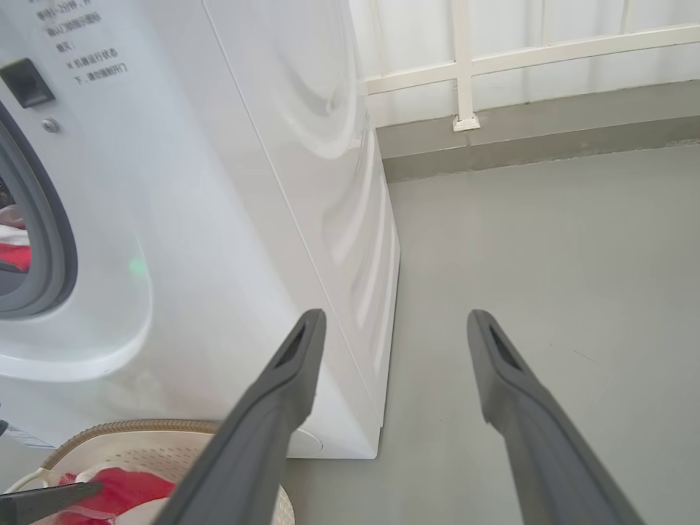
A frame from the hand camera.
| measured depth of the surface at [311, 120] | 12 inches |
| measured depth of the surface at [415, 181] | 35 inches |
| measured depth of the glossy white boxy washing machine at [247, 181] | 8 inches |
